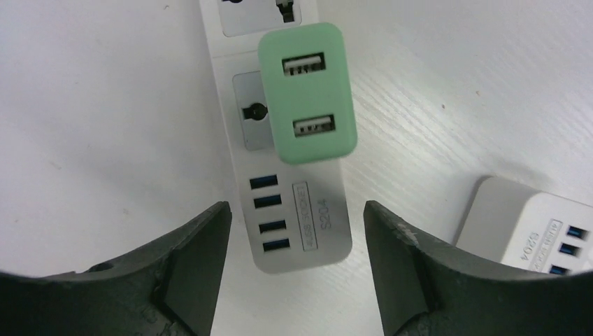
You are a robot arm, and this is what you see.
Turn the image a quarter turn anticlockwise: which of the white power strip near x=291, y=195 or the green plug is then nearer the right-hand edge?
the white power strip

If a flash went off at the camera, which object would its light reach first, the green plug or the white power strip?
the green plug

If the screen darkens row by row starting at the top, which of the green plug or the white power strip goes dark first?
the green plug

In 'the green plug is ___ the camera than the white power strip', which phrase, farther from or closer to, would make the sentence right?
closer to

